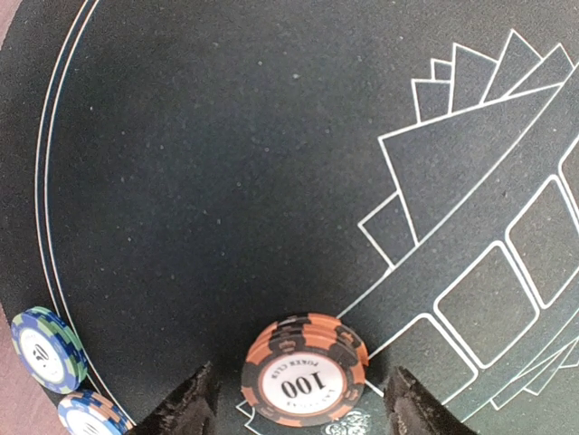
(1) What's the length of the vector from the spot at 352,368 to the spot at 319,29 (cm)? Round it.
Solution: 10 centimetres
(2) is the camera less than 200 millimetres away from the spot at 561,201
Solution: yes
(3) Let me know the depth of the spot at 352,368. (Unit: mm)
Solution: 85 millimetres
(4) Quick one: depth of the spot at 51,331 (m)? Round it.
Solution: 0.09 metres
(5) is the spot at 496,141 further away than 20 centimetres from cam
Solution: no
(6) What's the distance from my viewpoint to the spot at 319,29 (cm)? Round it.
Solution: 8 centimetres
